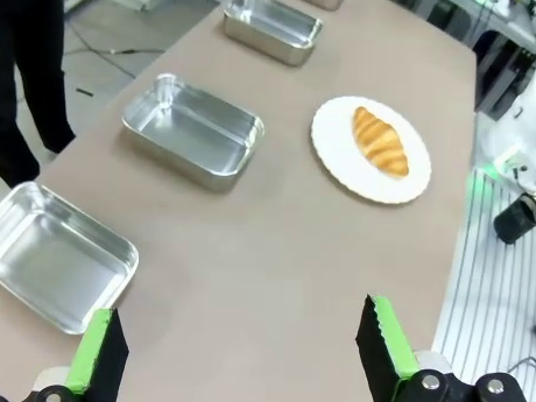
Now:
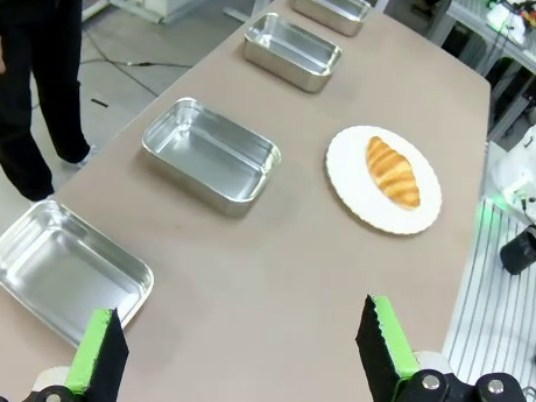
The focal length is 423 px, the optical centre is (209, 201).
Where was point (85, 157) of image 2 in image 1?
[69, 143]
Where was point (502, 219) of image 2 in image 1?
[494, 189]
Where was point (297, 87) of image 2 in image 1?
[279, 61]
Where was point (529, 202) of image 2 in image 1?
[521, 171]
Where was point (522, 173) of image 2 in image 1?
[512, 141]
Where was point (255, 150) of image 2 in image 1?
[238, 124]
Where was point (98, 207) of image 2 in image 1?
[81, 189]
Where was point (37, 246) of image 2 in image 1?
[21, 230]
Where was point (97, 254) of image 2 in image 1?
[81, 236]
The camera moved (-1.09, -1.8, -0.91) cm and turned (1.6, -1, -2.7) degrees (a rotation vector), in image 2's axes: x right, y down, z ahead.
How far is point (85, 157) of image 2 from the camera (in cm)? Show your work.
Match in image 1: (69, 143)
Lens distortion: small
With the camera's turn undone = (69, 143) rotated by (-1.6, 1, 2.7) degrees = (80, 149)
Shift in y = 149 − 157 = -8 px, too small to triangulate
Depth by eye ≈ 166.8 cm
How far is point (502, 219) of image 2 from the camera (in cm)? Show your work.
Match in image 1: (494, 189)
Lens distortion: too large to triangulate
Depth by eye ≈ 89.8 cm
